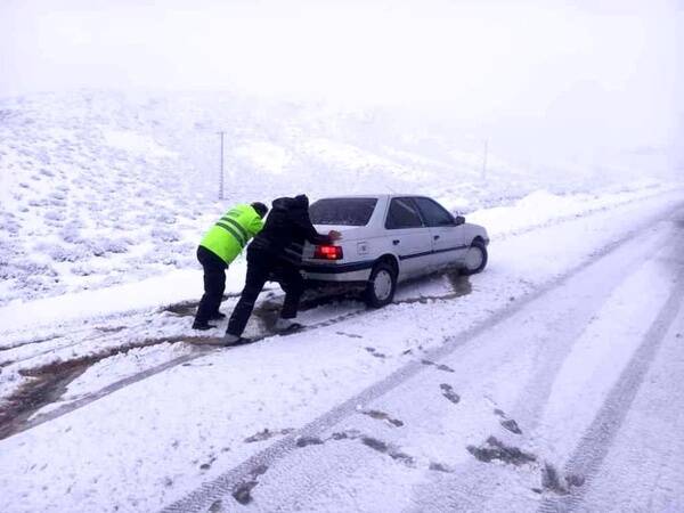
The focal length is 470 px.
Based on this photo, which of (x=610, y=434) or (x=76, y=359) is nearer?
(x=610, y=434)

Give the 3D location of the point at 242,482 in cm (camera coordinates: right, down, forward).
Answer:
(-58, 131, 275)

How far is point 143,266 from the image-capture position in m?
9.89

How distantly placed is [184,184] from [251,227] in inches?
946

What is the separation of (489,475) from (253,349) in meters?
2.68

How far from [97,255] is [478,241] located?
8409 millimetres

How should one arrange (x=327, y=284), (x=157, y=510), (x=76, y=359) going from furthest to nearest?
(x=327, y=284) > (x=76, y=359) > (x=157, y=510)

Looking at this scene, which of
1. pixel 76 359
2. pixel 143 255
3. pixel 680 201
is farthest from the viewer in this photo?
pixel 680 201

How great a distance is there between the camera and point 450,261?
7.62m

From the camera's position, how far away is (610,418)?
11.4 ft

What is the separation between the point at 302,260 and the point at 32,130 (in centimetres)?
3089

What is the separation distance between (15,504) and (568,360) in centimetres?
441

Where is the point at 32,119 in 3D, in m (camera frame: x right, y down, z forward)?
(-21.68, -9.62, 33.16)

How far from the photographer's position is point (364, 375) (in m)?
4.14

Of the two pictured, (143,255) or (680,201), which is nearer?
(143,255)

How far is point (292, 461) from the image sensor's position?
116 inches

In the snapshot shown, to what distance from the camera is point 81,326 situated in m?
5.90

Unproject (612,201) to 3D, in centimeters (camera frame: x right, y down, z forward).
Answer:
(1341, -274, 2345)

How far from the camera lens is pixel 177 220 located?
635 inches

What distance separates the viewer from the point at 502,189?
114 feet

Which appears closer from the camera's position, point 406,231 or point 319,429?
point 319,429

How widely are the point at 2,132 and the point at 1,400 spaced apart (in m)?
28.1

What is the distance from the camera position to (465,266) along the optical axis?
317 inches
